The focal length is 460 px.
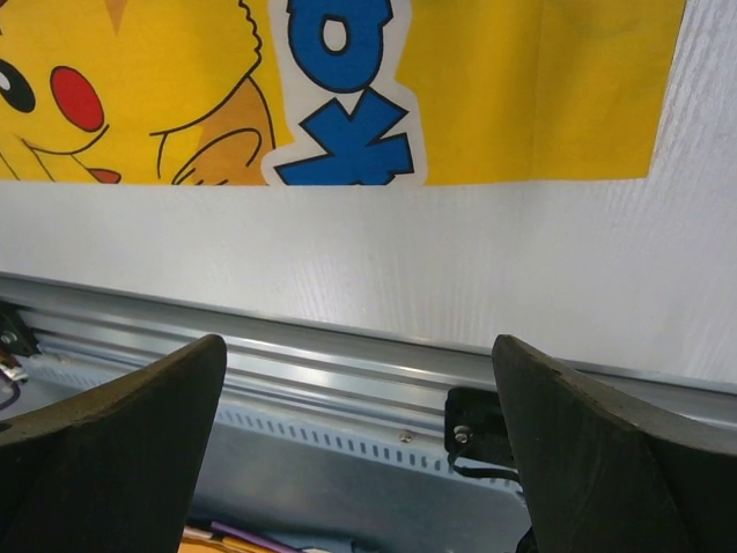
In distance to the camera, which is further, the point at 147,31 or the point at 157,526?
the point at 147,31

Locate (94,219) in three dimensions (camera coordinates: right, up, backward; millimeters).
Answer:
(-188, 39, -308)

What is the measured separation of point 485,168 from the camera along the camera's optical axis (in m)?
0.20

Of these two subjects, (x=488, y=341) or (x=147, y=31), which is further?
(x=488, y=341)

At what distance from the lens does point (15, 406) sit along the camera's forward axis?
1.881 ft

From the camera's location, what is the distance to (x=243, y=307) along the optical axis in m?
0.32

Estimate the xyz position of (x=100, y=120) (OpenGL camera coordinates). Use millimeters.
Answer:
(-150, 87, -251)

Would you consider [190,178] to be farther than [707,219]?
Yes

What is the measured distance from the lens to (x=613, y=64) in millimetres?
163

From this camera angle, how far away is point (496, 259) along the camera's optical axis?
0.761 feet

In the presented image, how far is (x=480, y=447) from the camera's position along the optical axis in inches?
12.73

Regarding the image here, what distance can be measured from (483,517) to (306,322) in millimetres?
246

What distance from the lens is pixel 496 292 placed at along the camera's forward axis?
9.64 inches

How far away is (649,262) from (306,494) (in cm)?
40.9

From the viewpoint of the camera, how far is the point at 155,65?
8.61 inches

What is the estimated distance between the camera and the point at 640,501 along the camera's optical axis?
7.1 centimetres

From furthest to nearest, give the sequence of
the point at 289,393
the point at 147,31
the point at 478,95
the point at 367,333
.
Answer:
the point at 289,393
the point at 367,333
the point at 147,31
the point at 478,95

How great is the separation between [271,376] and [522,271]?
22.2 centimetres

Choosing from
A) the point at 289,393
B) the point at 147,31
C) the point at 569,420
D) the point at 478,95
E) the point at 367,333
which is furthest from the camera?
the point at 289,393

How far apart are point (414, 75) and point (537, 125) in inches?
2.13

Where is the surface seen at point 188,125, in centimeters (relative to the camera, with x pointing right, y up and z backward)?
(-9.4, 7.9, -23.6)

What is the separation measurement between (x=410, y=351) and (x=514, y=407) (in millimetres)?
173

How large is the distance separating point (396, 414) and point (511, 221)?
187 mm
